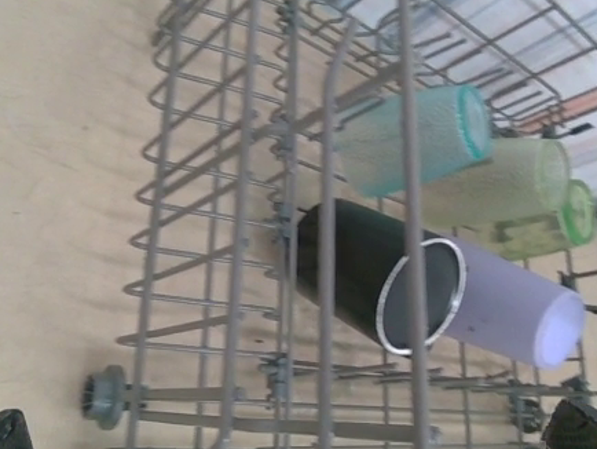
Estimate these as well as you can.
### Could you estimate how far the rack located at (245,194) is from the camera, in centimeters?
22.1

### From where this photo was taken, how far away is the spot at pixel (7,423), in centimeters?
8.5

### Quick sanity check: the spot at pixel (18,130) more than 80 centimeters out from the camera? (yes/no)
No

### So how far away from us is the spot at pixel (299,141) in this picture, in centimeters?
46.5

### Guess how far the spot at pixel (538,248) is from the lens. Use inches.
20.2

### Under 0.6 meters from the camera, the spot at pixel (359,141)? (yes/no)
Yes

